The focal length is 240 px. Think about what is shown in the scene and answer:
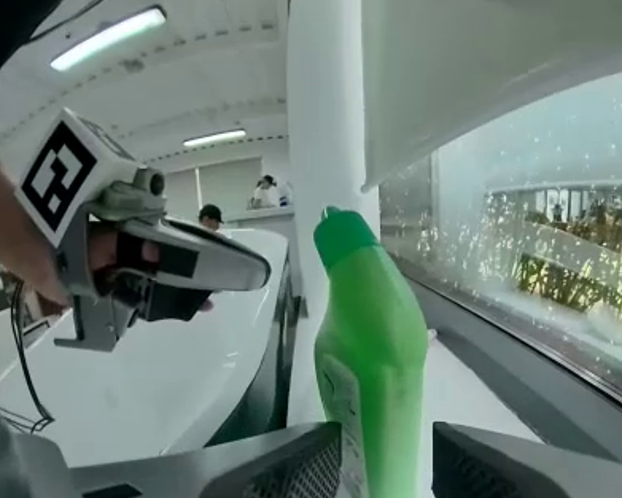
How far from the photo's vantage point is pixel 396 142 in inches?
14.16

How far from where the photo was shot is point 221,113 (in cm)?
411.2

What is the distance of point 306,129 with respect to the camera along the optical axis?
58.3 centimetres

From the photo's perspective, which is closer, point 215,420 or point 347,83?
point 215,420

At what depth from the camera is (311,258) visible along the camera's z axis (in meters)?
0.62

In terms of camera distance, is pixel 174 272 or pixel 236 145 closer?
pixel 174 272

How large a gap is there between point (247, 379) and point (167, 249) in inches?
5.96

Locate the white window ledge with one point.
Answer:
(465, 392)

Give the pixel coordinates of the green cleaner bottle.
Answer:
(373,371)

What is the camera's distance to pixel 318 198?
599mm

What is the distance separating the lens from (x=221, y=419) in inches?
7.20

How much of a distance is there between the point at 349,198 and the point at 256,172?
5699mm

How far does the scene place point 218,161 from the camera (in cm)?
588.1

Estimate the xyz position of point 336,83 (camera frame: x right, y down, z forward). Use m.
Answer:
(0.042, -0.407, 0.560)

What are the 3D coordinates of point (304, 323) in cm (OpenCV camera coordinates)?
(-2.1, 18.8, 60.0)

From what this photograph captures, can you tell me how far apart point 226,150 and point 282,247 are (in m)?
5.72

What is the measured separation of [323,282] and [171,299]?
0.44 metres

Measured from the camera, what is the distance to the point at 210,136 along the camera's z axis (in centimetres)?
438.5
